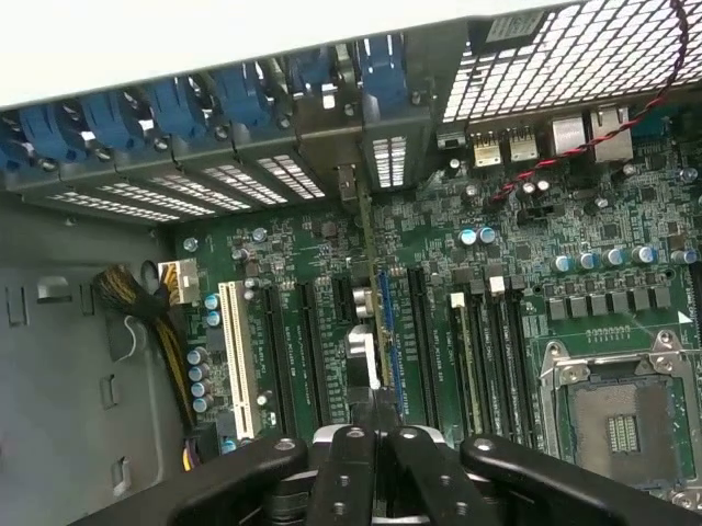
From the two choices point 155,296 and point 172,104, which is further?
point 155,296

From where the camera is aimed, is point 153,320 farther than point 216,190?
Yes

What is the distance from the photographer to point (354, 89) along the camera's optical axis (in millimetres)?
129

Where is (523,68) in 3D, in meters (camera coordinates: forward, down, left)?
(0.151, -0.071, -0.061)

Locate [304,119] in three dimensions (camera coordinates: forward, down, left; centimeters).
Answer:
(13.4, -4.6, 1.4)

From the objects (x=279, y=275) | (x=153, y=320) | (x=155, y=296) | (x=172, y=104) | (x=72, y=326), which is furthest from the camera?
(x=279, y=275)

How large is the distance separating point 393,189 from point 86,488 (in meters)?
0.196

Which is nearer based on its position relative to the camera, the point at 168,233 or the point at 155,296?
the point at 155,296

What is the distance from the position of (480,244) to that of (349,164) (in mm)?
100

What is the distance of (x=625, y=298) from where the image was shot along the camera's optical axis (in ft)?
0.716

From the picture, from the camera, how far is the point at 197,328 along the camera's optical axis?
0.823 feet

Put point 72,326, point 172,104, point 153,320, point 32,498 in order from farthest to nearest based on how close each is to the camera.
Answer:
point 153,320
point 72,326
point 32,498
point 172,104

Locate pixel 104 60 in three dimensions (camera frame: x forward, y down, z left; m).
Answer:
(0.096, -0.047, 0.055)

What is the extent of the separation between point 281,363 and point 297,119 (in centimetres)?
15.0

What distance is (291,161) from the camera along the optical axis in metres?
0.158

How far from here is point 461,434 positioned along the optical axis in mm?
233

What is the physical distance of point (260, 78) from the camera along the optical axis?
0.127 m

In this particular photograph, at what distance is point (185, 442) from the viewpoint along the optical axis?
0.231 meters

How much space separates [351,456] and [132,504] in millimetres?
44

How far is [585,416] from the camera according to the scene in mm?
225

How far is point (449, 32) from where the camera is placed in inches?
4.57

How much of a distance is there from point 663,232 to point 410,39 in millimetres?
187

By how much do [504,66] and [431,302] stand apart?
125 millimetres
